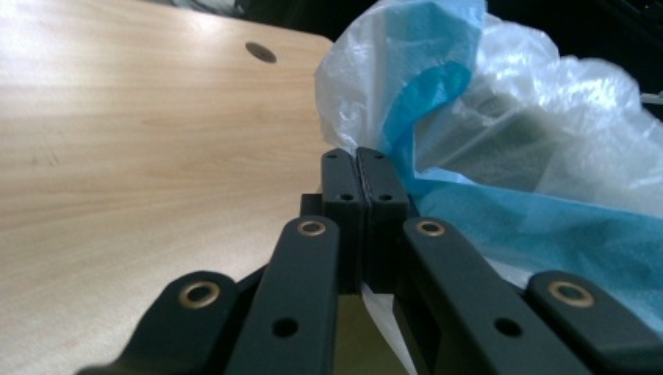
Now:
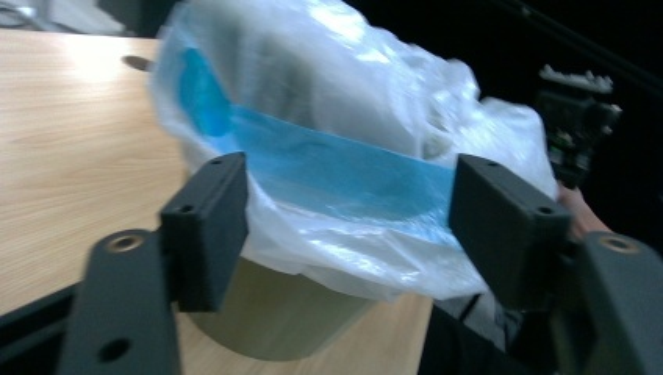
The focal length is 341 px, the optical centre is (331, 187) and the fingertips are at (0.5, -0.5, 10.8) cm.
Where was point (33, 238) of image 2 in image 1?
[149, 233]
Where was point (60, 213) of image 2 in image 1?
[174, 209]
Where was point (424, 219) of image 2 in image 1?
out of view
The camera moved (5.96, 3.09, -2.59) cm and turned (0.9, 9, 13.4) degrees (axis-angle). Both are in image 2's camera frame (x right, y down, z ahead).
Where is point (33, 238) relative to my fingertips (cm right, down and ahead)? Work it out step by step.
In image 1: (149, 233)
Lens distortion: small
Without the rotation = (149, 233) rotated by (-0.9, -9, -13.4) degrees = (92, 295)
Shift in x = 92 - 33 = 59 px
Pixels from centre = 92 - 331 = -239 px
Depth = (focal length × move right - pixels from centre × move ahead) / shift = (341 × 5.96 - (-239) × (-2.59)) / 59 = (2032.36 - 619.01) / 59 = 1413.35 / 59 = 24.0 cm
Right of the camera ≈ -21.2 cm
Down from the camera ≈ 3.6 cm
From the fingertips = (right, down, depth) - fingertips = (-21.2, 3.6, 24.0) - (0.5, -0.5, 10.8) = (-21.7, 4.1, 13.2) cm
If I closed now, would that point be between the fingertips? no
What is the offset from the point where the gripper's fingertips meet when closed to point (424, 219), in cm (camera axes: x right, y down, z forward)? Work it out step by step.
In image 1: out of view, so can't triangulate
Depth ≈ 13.7 cm
Right of the camera = (x - centre x) × depth / focal length = (424 - 331) × 13.7 / 341 = 3.7 cm
Down from the camera = (y - centre y) × depth / focal length = (219 - 187) × 13.7 / 341 = 1.3 cm
From the fingertips = (right, down, depth) - fingertips = (3.7, 1.3, 13.7) - (0.5, -0.5, 10.8) = (3.2, 1.8, 2.9) cm
If I closed now, would that point be between the fingertips? no
